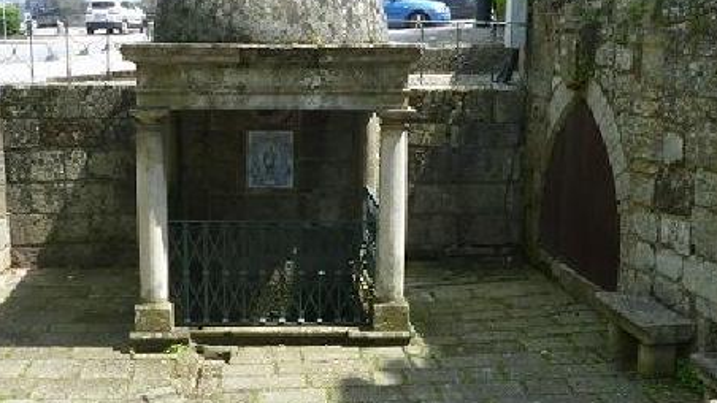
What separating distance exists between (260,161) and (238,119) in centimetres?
46

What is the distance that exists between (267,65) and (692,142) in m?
3.21

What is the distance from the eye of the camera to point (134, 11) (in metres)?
33.1

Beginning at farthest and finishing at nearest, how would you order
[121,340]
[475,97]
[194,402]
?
[475,97] > [121,340] > [194,402]

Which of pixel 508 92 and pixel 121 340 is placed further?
pixel 508 92

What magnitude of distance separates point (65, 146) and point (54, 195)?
55cm

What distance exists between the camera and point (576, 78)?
30.7 feet

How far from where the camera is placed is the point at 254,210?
9.65 metres

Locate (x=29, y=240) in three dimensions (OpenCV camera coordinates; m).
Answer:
(-3.55, 0.42, 10.44)

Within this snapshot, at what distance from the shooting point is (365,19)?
8.05 metres

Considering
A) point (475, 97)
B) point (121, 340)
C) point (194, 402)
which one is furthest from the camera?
point (475, 97)

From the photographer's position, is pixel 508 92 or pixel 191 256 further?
pixel 508 92

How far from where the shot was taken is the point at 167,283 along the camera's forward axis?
8.03m

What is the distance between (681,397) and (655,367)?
425 mm

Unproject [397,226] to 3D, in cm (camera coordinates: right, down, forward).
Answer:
(31, 20, 815)

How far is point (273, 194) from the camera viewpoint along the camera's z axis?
31.7ft

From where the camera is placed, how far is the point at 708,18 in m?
7.28

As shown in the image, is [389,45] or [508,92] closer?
[389,45]

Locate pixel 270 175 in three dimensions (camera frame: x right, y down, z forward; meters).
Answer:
(-0.83, -0.25, 9.34)

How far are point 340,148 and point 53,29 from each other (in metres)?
27.9

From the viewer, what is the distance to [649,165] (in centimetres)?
819

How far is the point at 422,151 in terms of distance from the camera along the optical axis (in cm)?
1098

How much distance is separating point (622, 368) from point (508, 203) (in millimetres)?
3721
